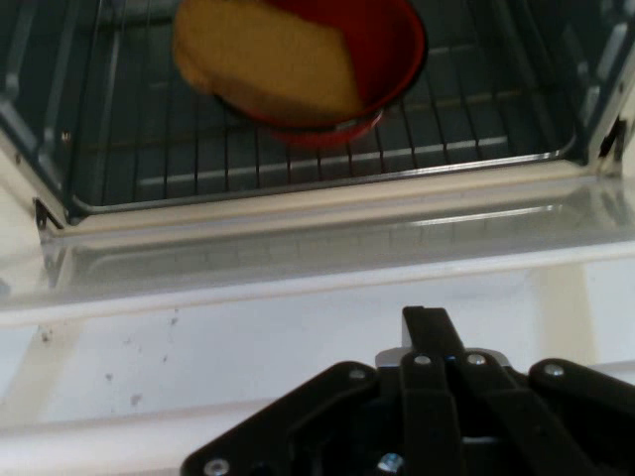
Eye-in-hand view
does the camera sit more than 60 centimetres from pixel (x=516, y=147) No.
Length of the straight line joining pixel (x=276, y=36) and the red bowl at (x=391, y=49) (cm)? 8.3 centimetres.
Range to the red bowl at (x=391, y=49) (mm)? 435 millimetres.
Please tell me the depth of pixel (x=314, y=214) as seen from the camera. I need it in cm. 43.5 centimetres.
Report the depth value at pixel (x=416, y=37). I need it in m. 0.406 metres.
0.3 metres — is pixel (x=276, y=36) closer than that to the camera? No.
